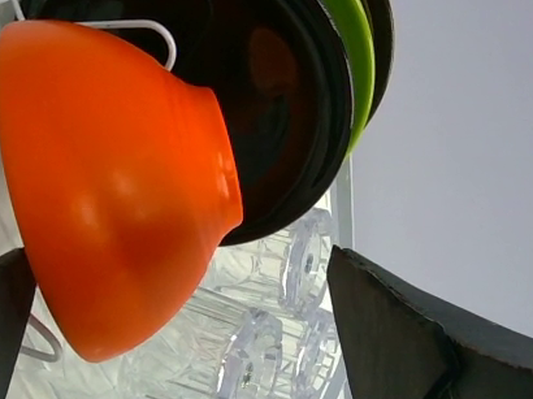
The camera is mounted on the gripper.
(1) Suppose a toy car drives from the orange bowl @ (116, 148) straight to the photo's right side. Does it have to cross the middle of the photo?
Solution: yes
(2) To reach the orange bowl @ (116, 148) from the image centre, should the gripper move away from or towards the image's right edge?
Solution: away from
